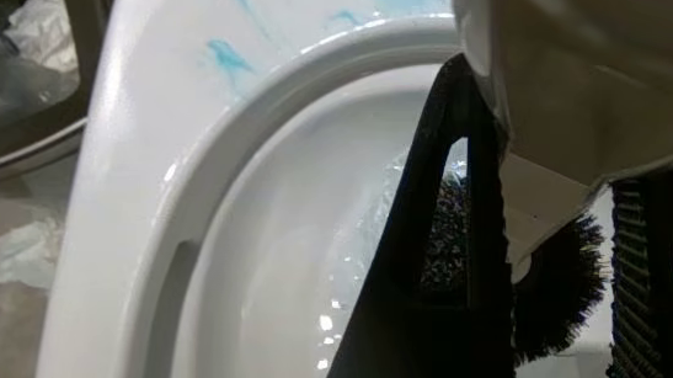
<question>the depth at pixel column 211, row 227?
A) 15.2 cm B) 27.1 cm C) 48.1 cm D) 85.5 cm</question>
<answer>C)</answer>
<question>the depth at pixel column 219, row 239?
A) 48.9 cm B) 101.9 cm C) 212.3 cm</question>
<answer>A)</answer>
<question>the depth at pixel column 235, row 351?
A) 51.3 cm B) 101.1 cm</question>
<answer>A)</answer>
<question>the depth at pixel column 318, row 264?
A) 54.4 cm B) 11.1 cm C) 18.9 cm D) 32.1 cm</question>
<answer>A)</answer>
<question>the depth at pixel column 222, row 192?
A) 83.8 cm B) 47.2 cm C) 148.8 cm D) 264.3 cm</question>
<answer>B)</answer>
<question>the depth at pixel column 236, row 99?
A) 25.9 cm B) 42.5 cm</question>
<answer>B)</answer>
